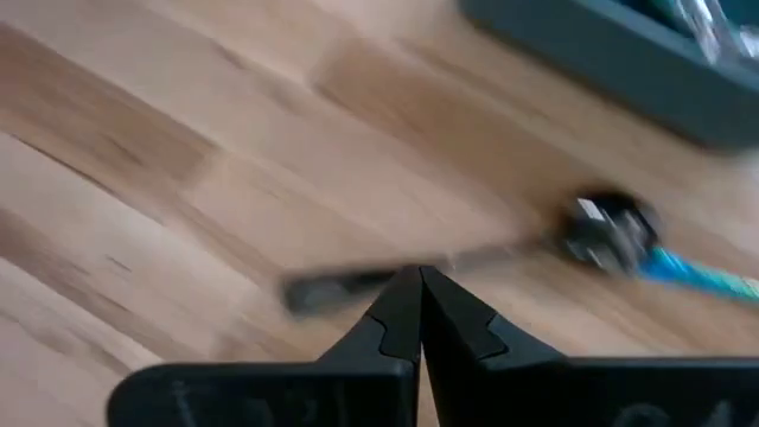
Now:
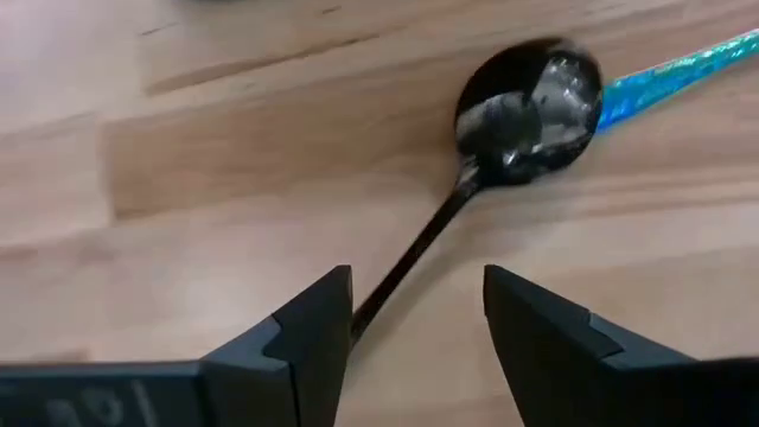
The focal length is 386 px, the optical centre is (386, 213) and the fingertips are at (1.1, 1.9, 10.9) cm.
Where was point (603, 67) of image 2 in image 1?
[663, 239]
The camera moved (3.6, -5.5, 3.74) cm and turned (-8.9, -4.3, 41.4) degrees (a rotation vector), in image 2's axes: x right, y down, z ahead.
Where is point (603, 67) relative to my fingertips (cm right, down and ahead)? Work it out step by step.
Same point in image 1: (663, 239)
Lens distortion: small
Without the rotation = (663, 239) rotated by (8.9, 4.3, -41.4) degrees = (640, -37)
Disparity in y = -37 - 67 = -104 px
Pixels from centre = -37 - 213 = -250 px
Depth = (focal length · move down - pixels from centre · move ahead) / disparity = (386 · (-5.5) - (-250) · 3.74) / (-104) = (-2123 - (-935)) / (-104) = -1188 / (-104) = 11.4 cm
Right of the camera = (x - centre x) · depth / focal length = (603 - 386) · 11.4 / 386 = 6.4 cm
Down from the camera = (y - centre y) · depth / focal length = (67 - 213) · 11.4 / 386 = -4.3 cm
From the fingertips = (right, down, depth) - fingertips = (6.4, -4.3, 11.4) - (1.1, 1.9, 10.9) = (5.3, -6.2, 0.5) cm
Would the fingertips close on that exact spot? no
